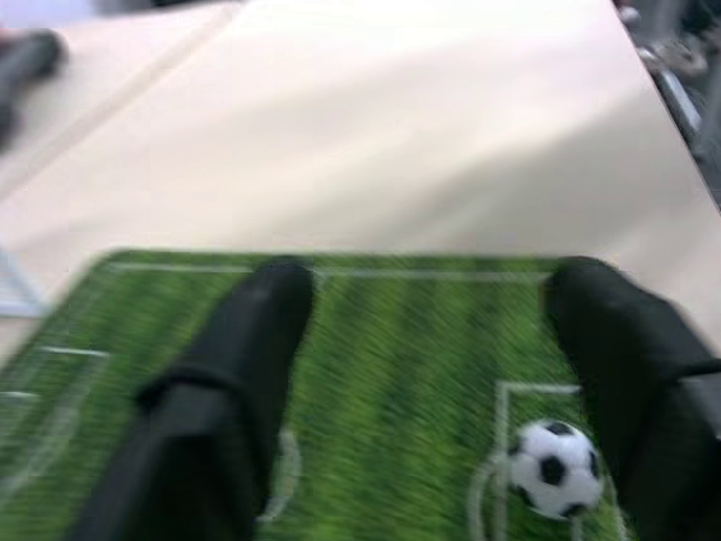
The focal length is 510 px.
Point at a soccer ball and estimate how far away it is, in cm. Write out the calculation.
Position in the image: (554, 477)
Endpoints: (555, 421), (555, 518)
Span in the image = 518 − 421 = 97 px
True span ≈ 2.5 cm
Distance = focal length × true span / span in the image = 510 × 2.5 / 97 = 13.1 cm
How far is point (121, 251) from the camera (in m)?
0.276
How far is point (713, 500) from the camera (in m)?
0.067
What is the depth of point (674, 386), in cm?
7.0
